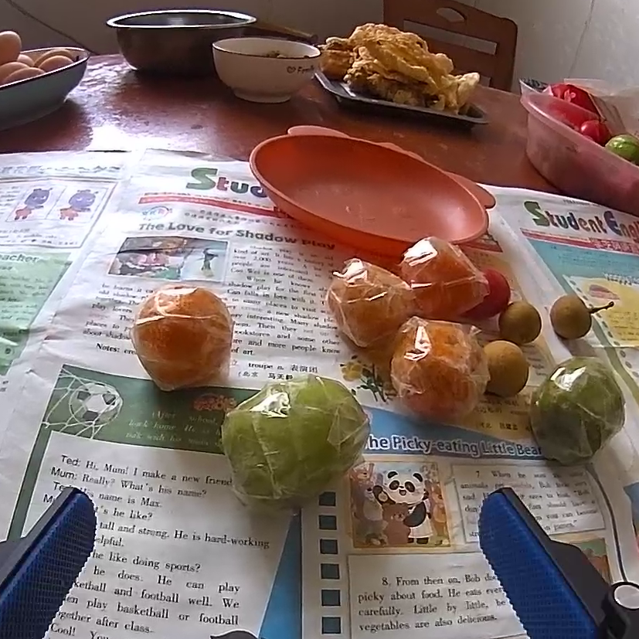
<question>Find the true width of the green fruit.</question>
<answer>approximately 1.9 inches</answer>
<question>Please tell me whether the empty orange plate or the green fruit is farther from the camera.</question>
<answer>the empty orange plate</answer>
